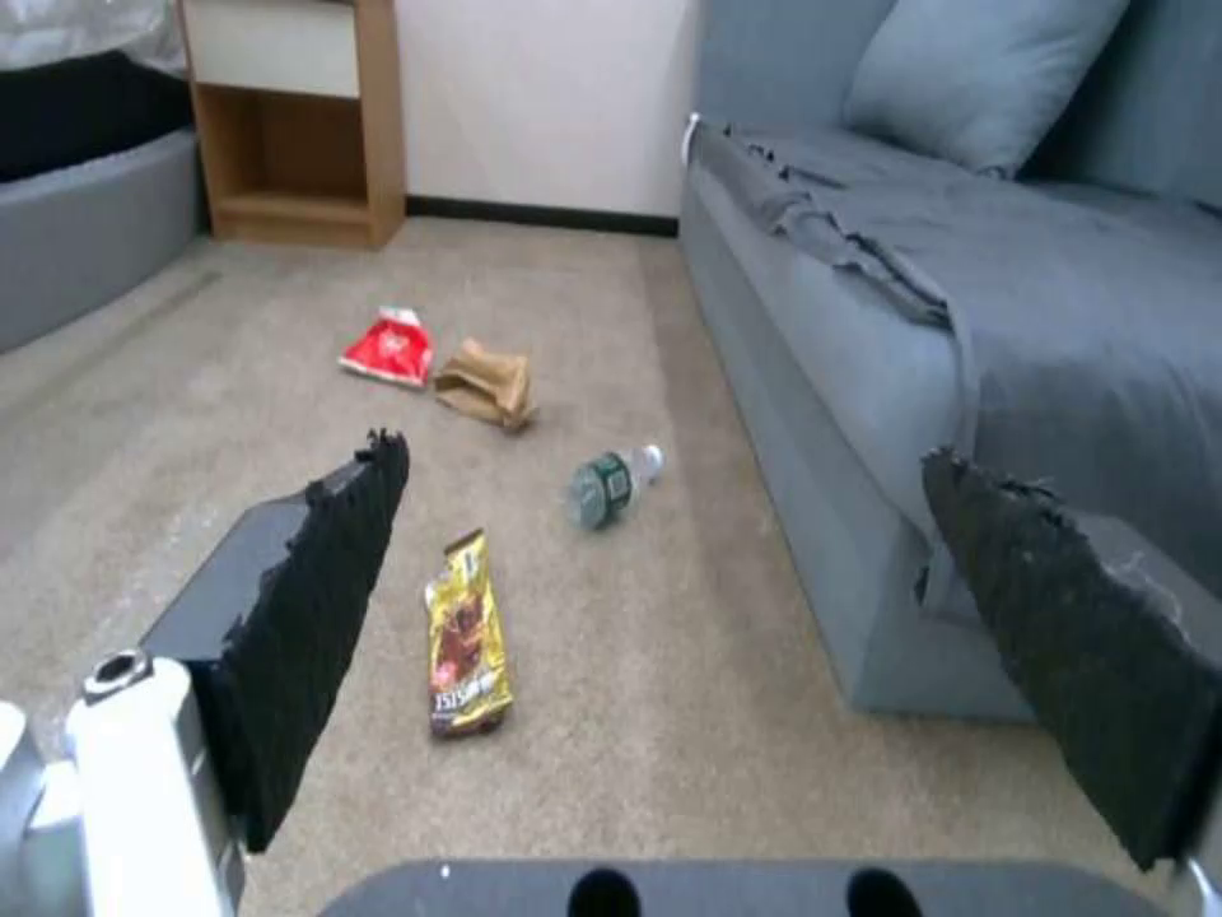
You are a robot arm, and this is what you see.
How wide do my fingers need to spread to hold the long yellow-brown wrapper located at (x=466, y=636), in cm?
About 7.7 cm.
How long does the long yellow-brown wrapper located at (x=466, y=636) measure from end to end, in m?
About 0.199 m.
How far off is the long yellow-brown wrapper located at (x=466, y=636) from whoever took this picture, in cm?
About 63.6 cm.
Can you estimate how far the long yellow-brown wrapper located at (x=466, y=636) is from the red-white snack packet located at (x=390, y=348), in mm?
About 551 mm.
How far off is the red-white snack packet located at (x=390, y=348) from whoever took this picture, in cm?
About 105.3 cm.
